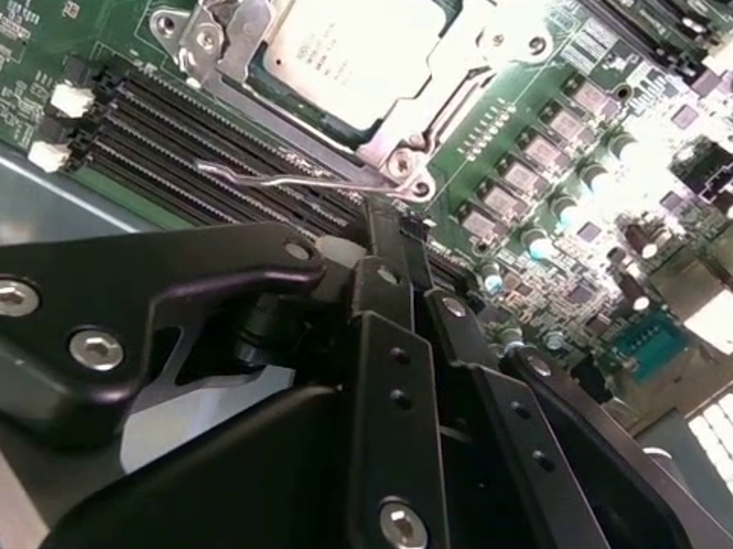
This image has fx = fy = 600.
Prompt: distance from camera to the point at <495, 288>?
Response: The estimated depth of the point at <495, 288> from the camera is 217 millimetres.

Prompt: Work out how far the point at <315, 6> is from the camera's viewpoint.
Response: From the viewpoint of this photo, the point at <315, 6> is 165 millimetres away.

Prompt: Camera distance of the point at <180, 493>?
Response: Seen from the camera, the point at <180, 493> lies at a depth of 63 millimetres.

